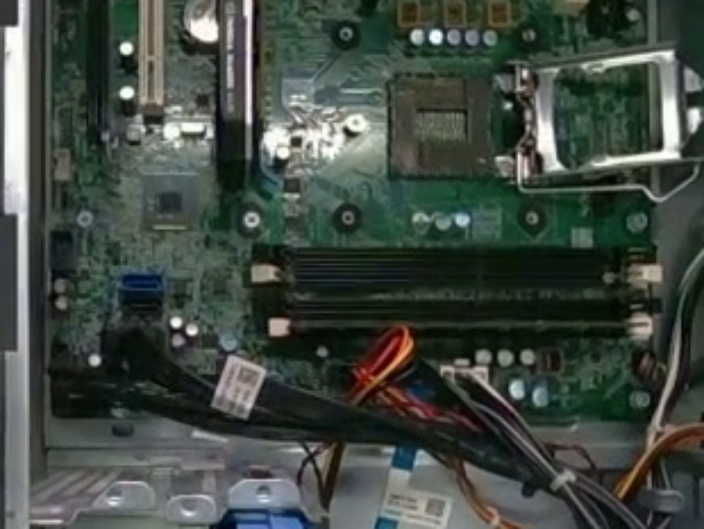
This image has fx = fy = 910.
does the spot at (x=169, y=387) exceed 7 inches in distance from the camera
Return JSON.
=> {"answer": true}
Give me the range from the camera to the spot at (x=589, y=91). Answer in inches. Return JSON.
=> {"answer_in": 15.6}
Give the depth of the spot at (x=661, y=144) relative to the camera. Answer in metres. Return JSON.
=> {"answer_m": 0.377}
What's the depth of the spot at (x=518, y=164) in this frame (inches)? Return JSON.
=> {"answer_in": 15.1}
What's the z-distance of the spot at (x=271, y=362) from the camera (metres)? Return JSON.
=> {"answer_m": 0.356}
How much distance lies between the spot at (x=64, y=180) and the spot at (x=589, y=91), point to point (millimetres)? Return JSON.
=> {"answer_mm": 217}
